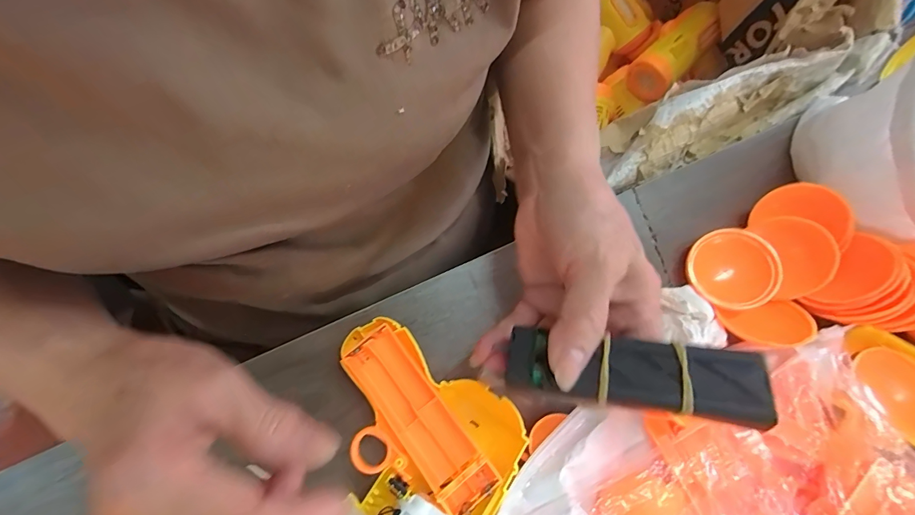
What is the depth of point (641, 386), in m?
0.175
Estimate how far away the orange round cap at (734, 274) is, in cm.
27.4
